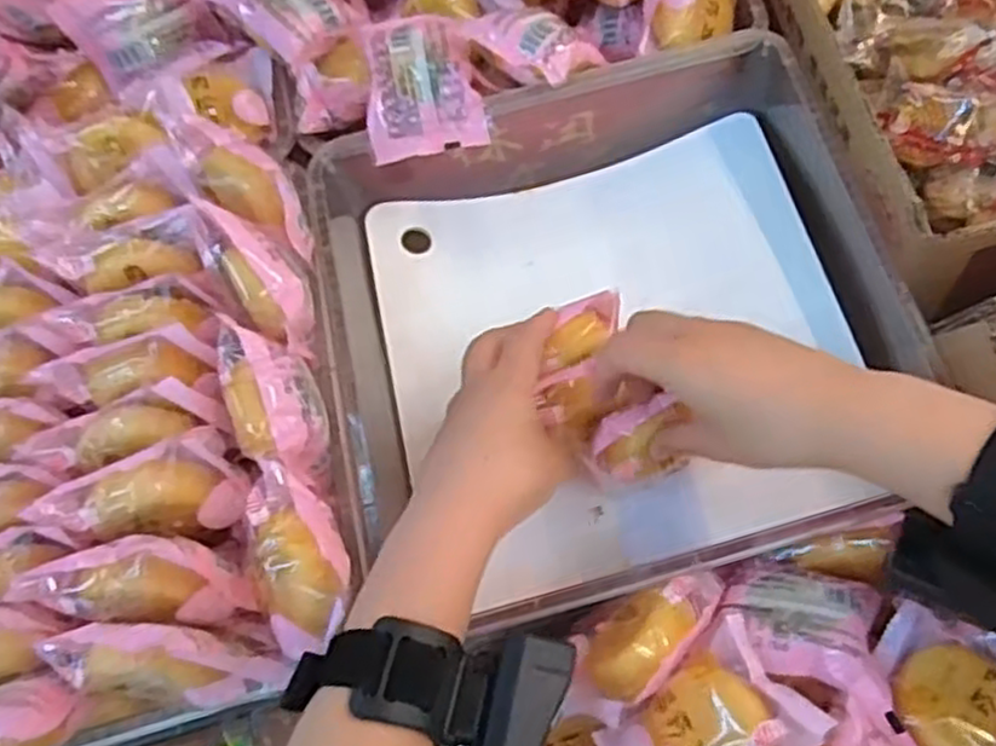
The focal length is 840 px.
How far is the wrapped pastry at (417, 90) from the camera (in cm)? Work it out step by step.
Edges: (407, 17), (433, 154)
True size ≈ 8.4 cm
Size in pixels = sqrt((433 - 407)^2 + (154 - 17)^2) = 139 px
Depth = focal length * true size / size in pixels = 840 * 8.4 / 139 = 50.8 cm
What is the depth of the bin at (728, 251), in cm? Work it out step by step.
Edges: (335, 481), (923, 318)
True size ≈ 36.4 cm
Size in pixels = sqrt((923 - 335)^2 + (481 - 318)^2) = 610 px
Depth = focal length * true size / size in pixels = 840 * 36.4 / 610 = 50.1 cm
